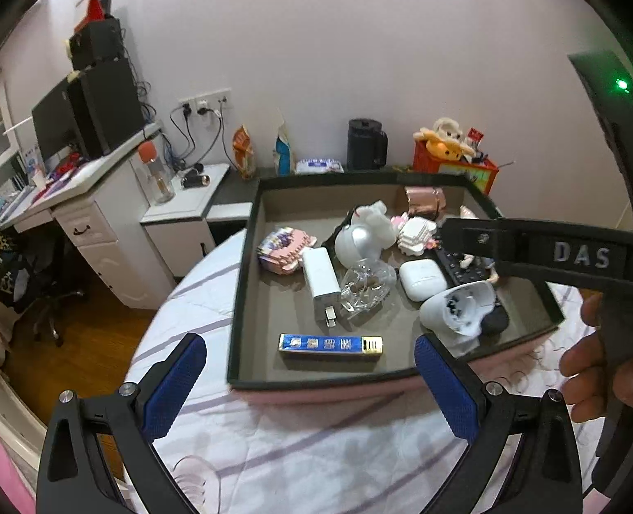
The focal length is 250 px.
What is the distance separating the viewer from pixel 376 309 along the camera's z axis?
22.3 centimetres

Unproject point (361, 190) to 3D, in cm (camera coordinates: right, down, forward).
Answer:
(5.6, -8.3, 30.3)

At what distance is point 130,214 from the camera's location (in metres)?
0.768

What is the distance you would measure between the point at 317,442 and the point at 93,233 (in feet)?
3.200

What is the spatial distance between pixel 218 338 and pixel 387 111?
1.044 m

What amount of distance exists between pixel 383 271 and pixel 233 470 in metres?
0.211

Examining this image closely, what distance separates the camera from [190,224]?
0.844 m

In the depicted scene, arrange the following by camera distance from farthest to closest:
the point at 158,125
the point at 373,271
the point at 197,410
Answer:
the point at 158,125
the point at 373,271
the point at 197,410

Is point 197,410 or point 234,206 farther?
point 234,206

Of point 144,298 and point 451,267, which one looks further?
point 144,298

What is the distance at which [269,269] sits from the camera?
0.249 m

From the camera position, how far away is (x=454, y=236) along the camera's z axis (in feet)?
0.397

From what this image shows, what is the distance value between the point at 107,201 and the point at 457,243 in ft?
3.134

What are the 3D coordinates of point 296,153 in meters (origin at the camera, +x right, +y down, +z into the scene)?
(-0.084, -0.456, 1.047)

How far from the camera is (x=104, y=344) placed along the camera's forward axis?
895 millimetres

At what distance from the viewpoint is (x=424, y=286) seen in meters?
0.215

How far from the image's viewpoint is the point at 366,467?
0.132 metres

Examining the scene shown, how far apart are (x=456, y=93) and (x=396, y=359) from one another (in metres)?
1.130

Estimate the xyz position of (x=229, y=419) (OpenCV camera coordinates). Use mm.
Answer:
(-67, 125, 158)

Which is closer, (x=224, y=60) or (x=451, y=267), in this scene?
(x=451, y=267)

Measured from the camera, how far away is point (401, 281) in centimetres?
23.5

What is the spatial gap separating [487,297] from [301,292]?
168mm

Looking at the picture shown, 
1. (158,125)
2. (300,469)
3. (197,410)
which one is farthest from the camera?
(158,125)
